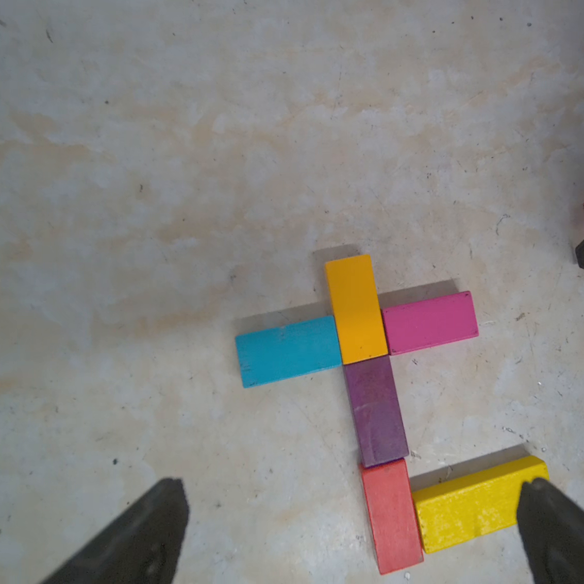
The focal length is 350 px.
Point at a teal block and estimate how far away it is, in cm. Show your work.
Pixel: (290, 350)
Edge pixels: (239, 362), (338, 341)
Apparent size = √((338 − 239)² + (362 − 341)²) = 101 px
Physical size ≈ 5.9 cm
Distance from the camera = focal length × physical size / apparent size = 350 × 5.9 / 101 = 20.4 cm
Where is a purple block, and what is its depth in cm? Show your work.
Pixel: (373, 398)
Edge pixels: (353, 416), (399, 406)
Apparent size = √((399 − 353)² + (416 − 406)²) = 47 px
Physical size ≈ 2.8 cm
Distance from the camera = focal length × physical size / apparent size = 350 × 2.8 / 47 = 20.9 cm
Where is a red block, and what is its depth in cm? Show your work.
Pixel: (383, 479)
Edge pixels: (370, 521), (414, 512)
Apparent size = √((414 − 370)² + (521 − 512)²) = 45 px
Physical size ≈ 2.7 cm
Distance from the camera = focal length × physical size / apparent size = 350 × 2.7 / 45 = 21.0 cm
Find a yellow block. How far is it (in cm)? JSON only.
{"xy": [466, 507], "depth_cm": 21.1}
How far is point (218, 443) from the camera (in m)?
0.208
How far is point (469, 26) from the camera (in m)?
0.256
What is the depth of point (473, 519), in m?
0.211
